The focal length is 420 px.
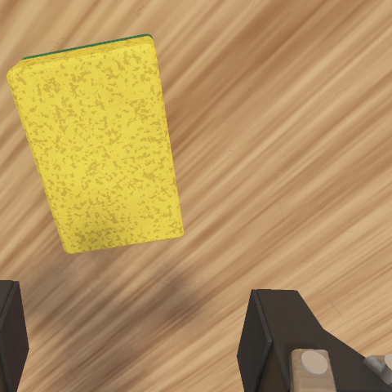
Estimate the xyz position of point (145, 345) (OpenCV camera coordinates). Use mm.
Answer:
(-38, 109, 305)

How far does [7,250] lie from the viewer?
25.0cm

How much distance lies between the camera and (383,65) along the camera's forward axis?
224 millimetres

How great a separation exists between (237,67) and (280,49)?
2.1cm

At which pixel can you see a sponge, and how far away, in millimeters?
[100,142], 193 millimeters

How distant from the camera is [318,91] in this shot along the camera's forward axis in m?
0.226

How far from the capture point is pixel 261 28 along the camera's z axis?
20.6 cm

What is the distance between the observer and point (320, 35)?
212 mm

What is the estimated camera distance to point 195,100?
0.219 meters

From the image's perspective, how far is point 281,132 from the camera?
23.5cm

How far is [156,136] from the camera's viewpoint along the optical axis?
0.195 meters

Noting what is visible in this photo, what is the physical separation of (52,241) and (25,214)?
0.96 inches

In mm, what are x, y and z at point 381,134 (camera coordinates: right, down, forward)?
(99, -33, 243)
